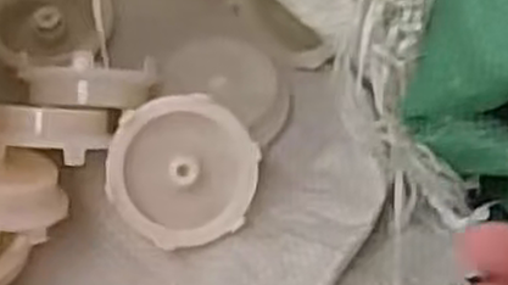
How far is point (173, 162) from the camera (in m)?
0.355
